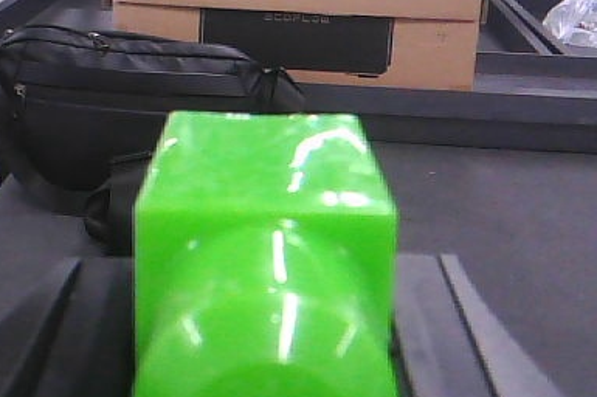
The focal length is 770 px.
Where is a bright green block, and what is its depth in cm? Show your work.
Position in the image: (267, 214)
Endpoints: (137, 303), (391, 303)
Span in the image = 391 - 137 = 254 px
Physical span ≈ 2.8 cm
Depth = focal length · physical span / span in the image = 770 · 2.8 / 254 = 8.5 cm
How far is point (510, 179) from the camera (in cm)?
89.1
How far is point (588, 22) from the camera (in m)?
1.63
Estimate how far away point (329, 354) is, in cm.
7.5
